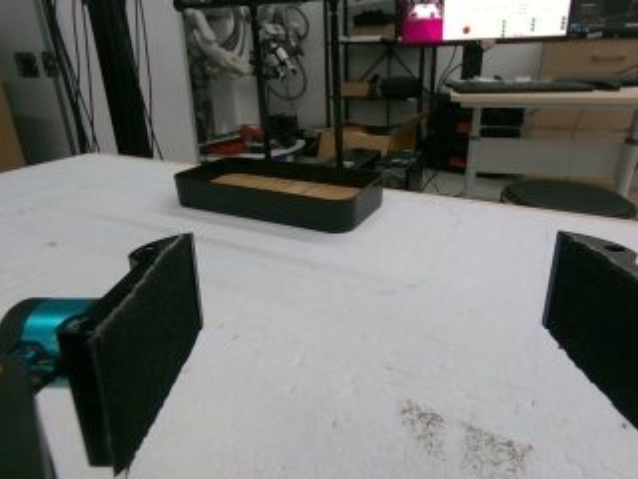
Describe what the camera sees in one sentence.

Two black gripper fingers frame a white table with a dark, rounded-corner tray on it, and behind it is a cluttered workspace with shelving, boxes, a desk and a lit screen.

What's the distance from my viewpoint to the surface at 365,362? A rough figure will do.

0.2 m

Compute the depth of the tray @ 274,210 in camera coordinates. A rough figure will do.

0.4 m

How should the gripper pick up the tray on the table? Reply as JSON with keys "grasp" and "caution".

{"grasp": "pinch one of the side walls from above", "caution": "lift slowly and keep it level so nothing inside slides"}

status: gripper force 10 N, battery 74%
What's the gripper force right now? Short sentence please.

The gripper force is 10 N.

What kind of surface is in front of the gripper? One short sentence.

It's a white tabletop with some scuffs and dark specks on it.

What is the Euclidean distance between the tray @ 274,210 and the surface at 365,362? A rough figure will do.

0.2 m

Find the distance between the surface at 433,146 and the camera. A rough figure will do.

2.8 m

